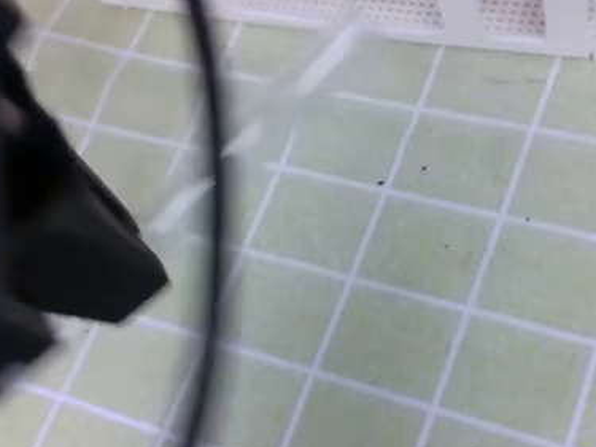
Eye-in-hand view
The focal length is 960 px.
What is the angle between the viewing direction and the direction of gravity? about 32 deg
